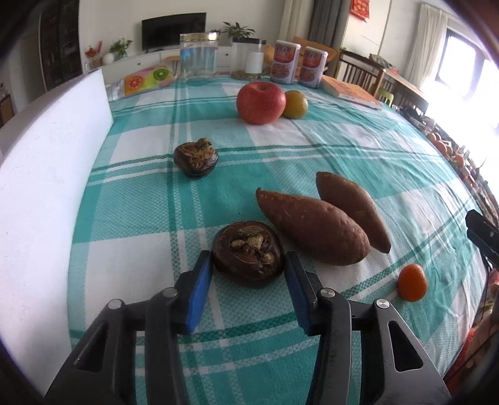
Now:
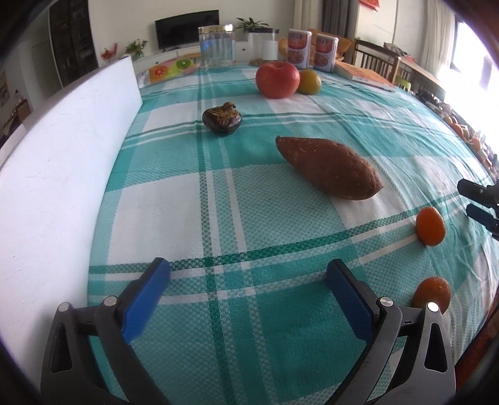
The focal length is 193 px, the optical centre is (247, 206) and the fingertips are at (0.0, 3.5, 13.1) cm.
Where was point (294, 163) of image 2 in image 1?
[276, 224]
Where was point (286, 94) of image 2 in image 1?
[269, 120]
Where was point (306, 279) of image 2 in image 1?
[283, 352]
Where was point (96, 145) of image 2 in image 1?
[57, 192]
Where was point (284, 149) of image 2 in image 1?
[266, 208]
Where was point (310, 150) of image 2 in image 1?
[297, 216]
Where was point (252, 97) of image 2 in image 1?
[231, 122]
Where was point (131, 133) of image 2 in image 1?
[97, 164]
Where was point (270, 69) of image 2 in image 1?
[253, 91]
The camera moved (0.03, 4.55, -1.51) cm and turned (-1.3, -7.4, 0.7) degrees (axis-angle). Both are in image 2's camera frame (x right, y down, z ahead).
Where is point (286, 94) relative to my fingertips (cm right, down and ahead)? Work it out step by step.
In image 1: (269, 120)
Lens distortion: too large to triangulate
Depth: about 25.0 cm
Right of the camera: about 5.9 cm
Down from the camera: about -16.7 cm
Offset = (right, down, depth) - fingertips = (5.9, -16.7, 25.0) - (0.0, 3.5, 13.1) = (5.9, -20.2, 11.9) cm
Between the fingers? no
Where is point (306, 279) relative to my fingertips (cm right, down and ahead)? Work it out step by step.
In image 1: (283, 352)
Lens distortion: too large to triangulate
Depth: about 10.7 cm
Right of the camera: about 3.6 cm
Down from the camera: about 4.4 cm
Offset = (right, down, depth) - fingertips = (3.6, 4.4, 10.7) - (0.0, 3.5, 13.1) = (3.6, 0.9, -2.4) cm
Between the fingers? maybe
